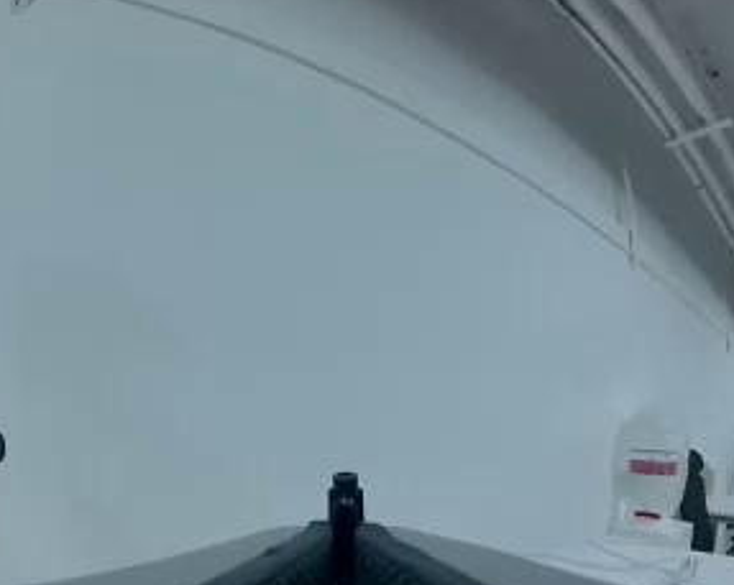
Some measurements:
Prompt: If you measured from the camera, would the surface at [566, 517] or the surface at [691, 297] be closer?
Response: surface at [566, 517]

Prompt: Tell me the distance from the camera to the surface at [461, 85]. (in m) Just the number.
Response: 1.41

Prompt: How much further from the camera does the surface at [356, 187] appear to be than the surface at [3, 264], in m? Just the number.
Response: 0.46

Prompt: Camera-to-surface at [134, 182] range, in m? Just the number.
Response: 0.72

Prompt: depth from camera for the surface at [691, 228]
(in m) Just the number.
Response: 2.82

